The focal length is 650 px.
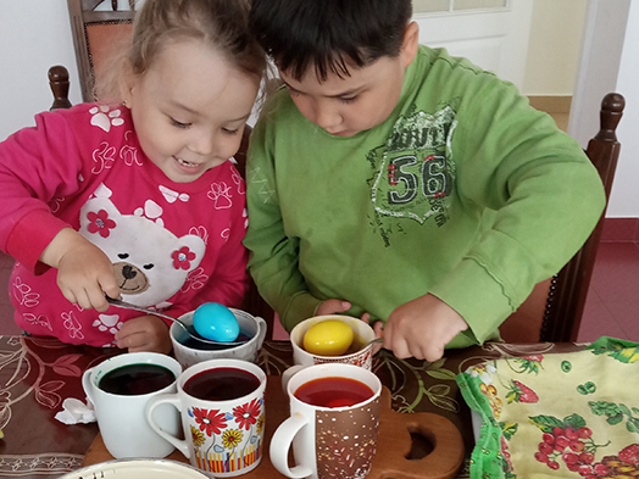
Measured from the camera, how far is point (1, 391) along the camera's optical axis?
790 millimetres

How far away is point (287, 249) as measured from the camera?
42.8 inches

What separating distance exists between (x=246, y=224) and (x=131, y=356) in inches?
16.0

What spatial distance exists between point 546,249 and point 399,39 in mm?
301

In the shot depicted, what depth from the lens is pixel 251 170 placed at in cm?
105

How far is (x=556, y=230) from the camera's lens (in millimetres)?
724

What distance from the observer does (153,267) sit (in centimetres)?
104

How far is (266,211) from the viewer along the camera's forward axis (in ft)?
3.48

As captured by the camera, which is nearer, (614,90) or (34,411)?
(34,411)

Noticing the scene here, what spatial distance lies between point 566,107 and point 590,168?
15.0ft

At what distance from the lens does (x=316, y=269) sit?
1.05 metres

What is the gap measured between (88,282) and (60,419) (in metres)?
0.16

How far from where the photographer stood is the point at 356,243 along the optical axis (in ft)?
3.32

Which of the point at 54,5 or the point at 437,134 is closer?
the point at 437,134

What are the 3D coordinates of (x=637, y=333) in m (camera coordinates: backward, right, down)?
(-2.31, 1.12, 0.33)

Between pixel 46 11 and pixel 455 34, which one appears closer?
pixel 46 11

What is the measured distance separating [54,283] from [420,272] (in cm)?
59

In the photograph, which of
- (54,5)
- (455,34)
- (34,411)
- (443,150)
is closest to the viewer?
(34,411)

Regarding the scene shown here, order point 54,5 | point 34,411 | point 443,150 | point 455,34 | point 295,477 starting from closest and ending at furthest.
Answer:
point 295,477 < point 34,411 < point 443,150 < point 54,5 < point 455,34

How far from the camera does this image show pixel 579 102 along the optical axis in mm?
2942

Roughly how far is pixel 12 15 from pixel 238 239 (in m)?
2.04

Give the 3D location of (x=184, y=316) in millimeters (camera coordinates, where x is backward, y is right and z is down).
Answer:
(-815, -171, 97)

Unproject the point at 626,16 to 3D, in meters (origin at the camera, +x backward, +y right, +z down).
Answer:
(-2.57, 1.20, -0.87)
